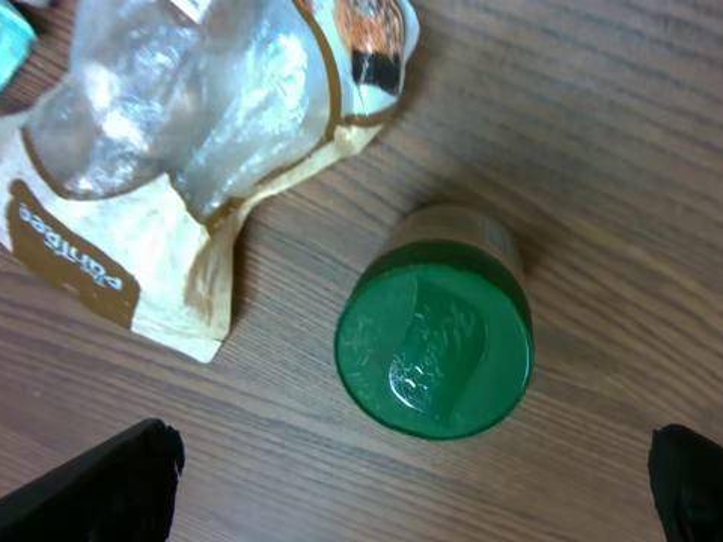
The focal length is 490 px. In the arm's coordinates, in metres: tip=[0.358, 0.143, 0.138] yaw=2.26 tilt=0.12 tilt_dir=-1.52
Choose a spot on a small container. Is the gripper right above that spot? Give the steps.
Small container: pixel (434, 333)
Going straight down, the gripper lands at: (444, 312)
Offset right in the image ≈ -0.003 m
Offset up in the image ≈ -0.008 m
Image right, in the arm's axes = (cos(yaw), sin(yaw)) = (cos(2.26), sin(2.26)) = (-0.636, 0.772)
Image up, in the arm's axes = (-sin(yaw), cos(yaw)) = (-0.772, -0.636)
Move = offset right · image right + offset up · image up = -0.003 · (-0.636, 0.772) + (-0.008) · (-0.772, -0.636) = (0.008, 0.003) m
Target = tip + move = (0.358, 0.143) + (0.008, 0.003) = (0.366, 0.146) m
Distance to move = √(0.008² + 0.003²) = 0.009 m
Lined up (within 0.02 m)? 0.009 < 0.02, so yes
